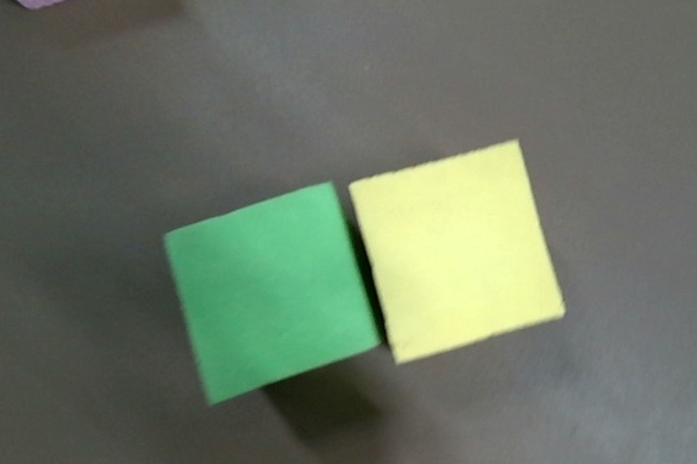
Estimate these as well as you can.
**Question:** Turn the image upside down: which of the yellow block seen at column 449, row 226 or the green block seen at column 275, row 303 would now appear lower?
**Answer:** the yellow block

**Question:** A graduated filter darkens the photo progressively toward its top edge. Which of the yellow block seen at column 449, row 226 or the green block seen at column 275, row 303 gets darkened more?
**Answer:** the yellow block

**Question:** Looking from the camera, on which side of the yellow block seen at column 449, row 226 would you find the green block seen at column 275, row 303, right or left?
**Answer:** left

